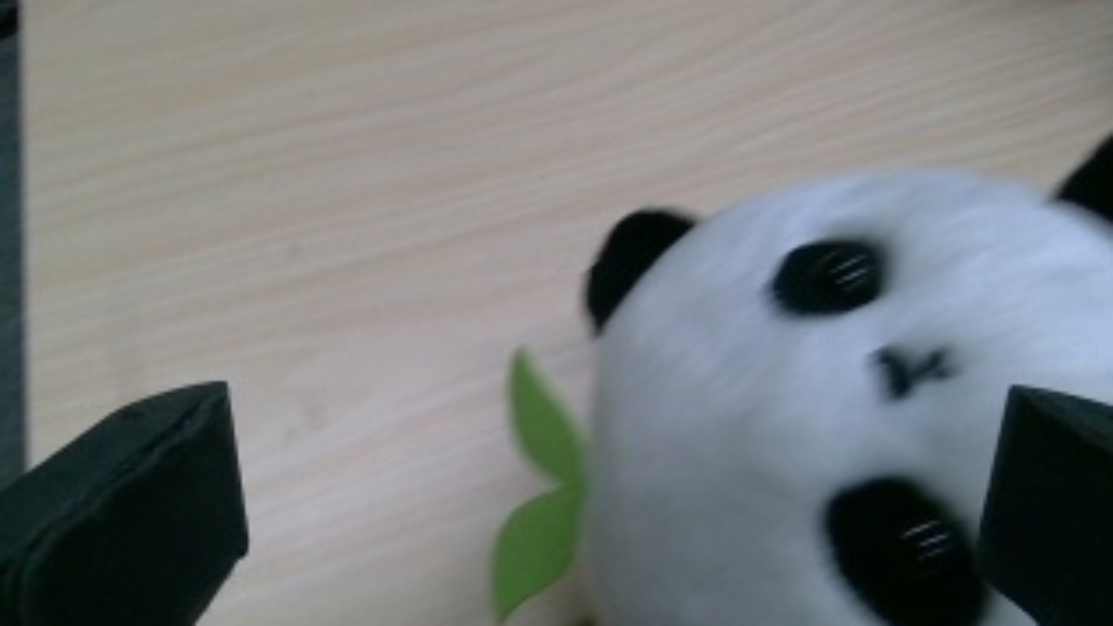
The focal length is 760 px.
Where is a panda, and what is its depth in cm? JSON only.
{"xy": [729, 540], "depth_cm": 11.9}
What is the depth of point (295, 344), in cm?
24.8
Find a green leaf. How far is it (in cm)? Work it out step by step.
Location: (530, 557)
Endpoints: (505, 522), (557, 574)
Apparent size = sqrt((557 - 505)^2 + (574 - 522)^2) = 74 px
Real size: about 2.0 cm
Depth = focal length * real size / apparent size = 760 * 2.0 / 74 = 20.5 cm
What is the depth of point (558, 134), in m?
0.30
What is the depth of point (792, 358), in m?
0.12
